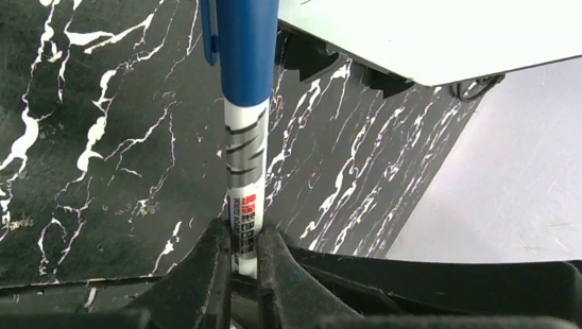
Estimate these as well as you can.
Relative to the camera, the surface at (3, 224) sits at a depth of 19.6 centimetres.
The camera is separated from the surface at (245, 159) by 11.1 centimetres.
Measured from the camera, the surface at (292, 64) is 30.2 centimetres away.
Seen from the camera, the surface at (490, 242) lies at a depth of 80.0 centimetres.
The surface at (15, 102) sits 17.4 centimetres from the camera.
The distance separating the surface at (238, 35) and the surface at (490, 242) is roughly 81.4 centimetres.
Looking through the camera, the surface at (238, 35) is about 7.8 centimetres away.
